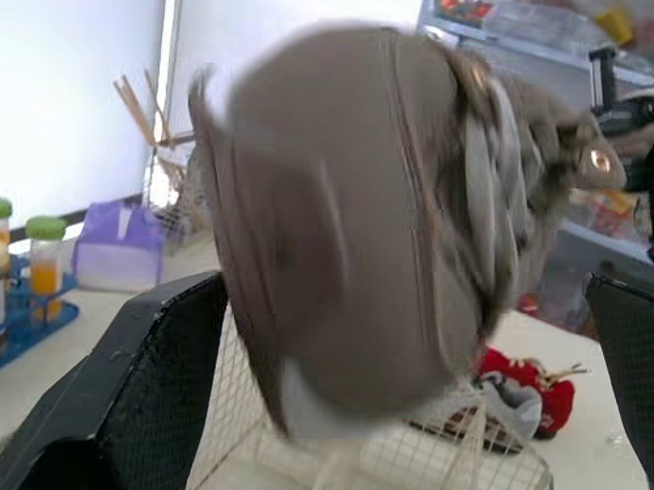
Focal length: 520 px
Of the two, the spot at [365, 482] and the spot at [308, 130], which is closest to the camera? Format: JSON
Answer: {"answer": "spot at [308, 130]"}
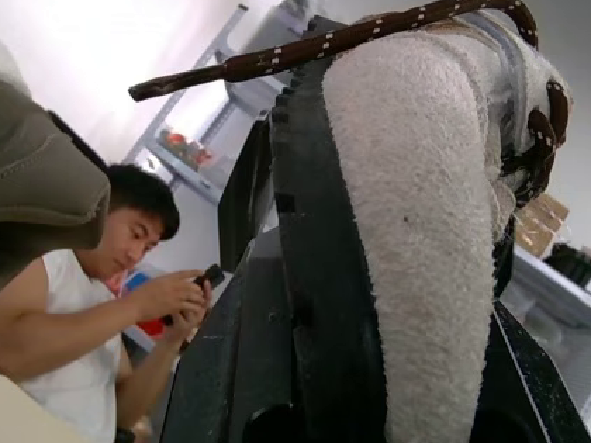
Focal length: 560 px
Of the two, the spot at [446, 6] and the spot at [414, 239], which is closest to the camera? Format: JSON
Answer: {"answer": "spot at [414, 239]"}
